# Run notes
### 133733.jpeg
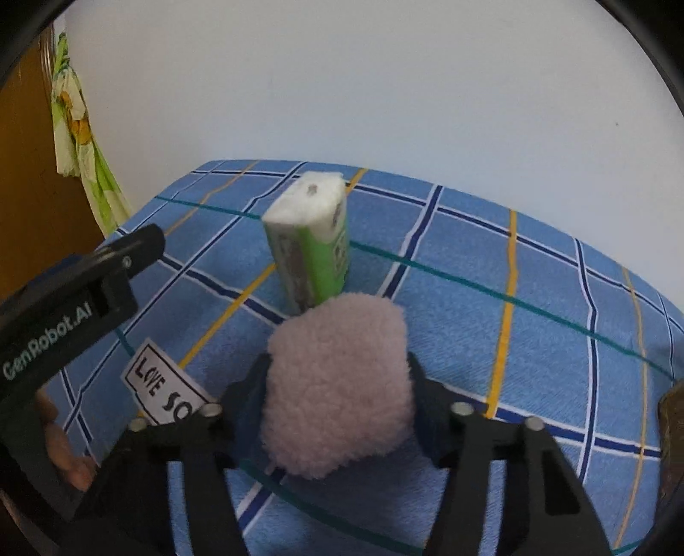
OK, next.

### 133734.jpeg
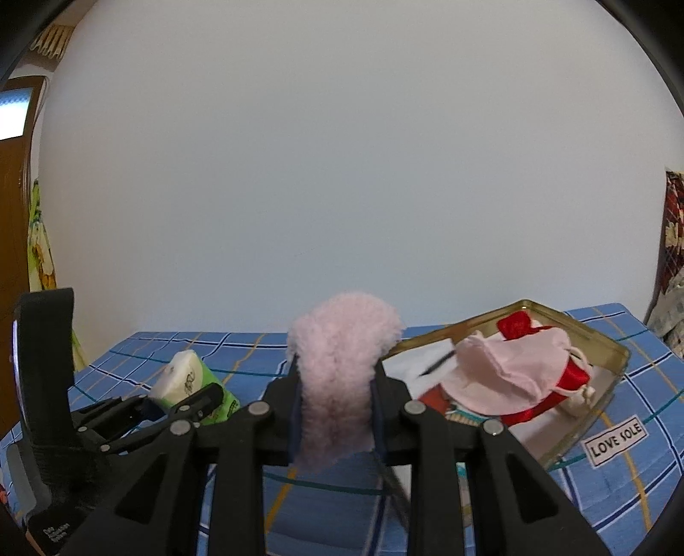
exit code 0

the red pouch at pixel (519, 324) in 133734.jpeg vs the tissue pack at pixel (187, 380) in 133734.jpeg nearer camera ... the tissue pack
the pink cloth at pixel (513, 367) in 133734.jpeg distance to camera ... 6 inches
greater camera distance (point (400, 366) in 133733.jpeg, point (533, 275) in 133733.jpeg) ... point (533, 275) in 133733.jpeg
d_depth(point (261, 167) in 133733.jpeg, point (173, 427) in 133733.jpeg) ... 10 inches
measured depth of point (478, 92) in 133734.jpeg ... 10 inches
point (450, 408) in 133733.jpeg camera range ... 3 inches
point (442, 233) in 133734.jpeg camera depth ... 14 inches
